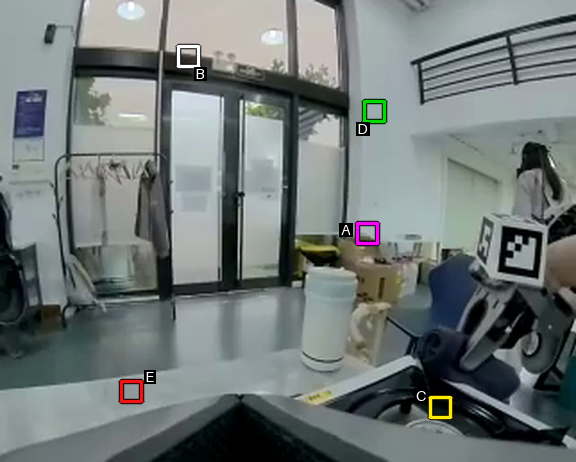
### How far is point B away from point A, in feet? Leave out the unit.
10.0

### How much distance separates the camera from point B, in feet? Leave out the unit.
8.4

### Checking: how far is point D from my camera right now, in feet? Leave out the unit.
11.9

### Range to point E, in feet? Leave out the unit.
1.1

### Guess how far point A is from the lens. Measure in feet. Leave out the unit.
12.1

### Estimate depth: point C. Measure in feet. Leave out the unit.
0.8

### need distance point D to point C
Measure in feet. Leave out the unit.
13.1

